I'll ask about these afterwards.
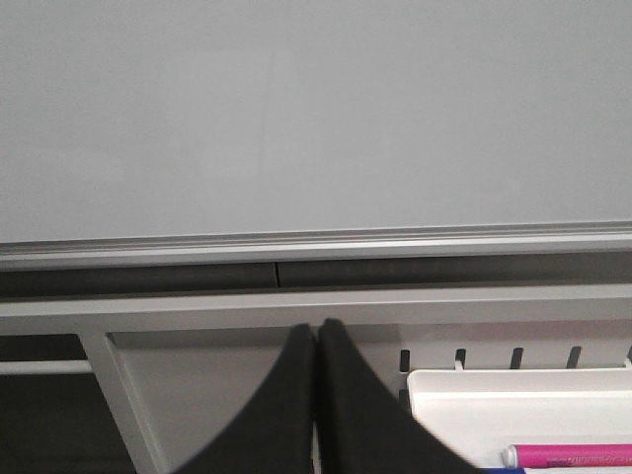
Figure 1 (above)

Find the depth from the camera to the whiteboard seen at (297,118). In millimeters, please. 264 millimeters
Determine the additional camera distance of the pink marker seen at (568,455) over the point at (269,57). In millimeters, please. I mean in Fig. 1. 73 millimeters
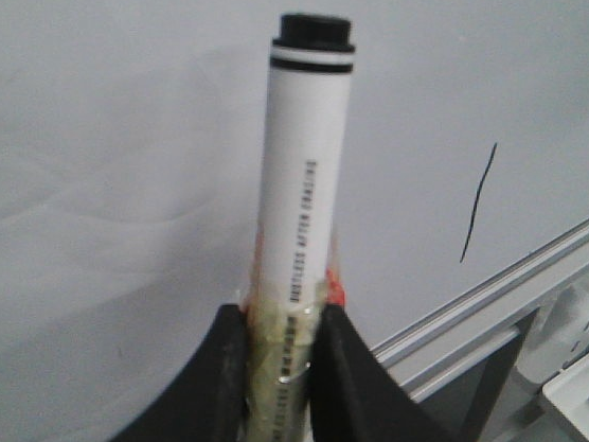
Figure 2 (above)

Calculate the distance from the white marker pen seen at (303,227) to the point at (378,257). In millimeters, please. 126 millimeters
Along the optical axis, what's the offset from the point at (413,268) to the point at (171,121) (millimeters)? -118 millimeters
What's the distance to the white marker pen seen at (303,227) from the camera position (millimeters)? 98 millimeters
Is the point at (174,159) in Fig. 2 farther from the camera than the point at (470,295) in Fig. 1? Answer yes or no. No
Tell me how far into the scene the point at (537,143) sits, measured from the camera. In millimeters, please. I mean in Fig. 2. 231 millimeters
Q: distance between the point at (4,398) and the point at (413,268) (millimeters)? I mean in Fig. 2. 167 millimeters
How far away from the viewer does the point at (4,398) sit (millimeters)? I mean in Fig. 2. 153 millimeters
